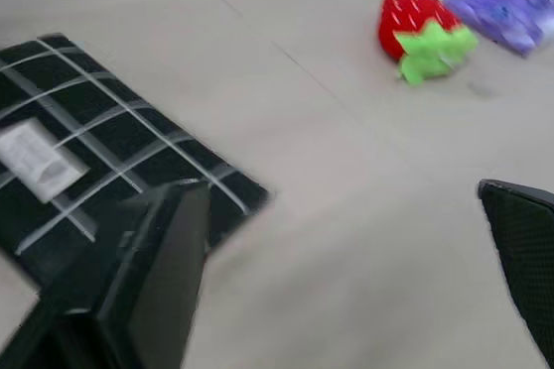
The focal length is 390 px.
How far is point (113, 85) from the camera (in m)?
0.277
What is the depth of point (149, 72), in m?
0.307
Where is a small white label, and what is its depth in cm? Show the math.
Location: (25, 147)
Endpoints: (16, 175), (54, 137)
Apparent size = √((54 − 16)² + (175 − 137)²) = 54 px
Actual size ≈ 2.9 cm
Distance from the camera = focal length × actual size / apparent size = 390 × 2.9 / 54 = 20.9 cm
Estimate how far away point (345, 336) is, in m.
0.207
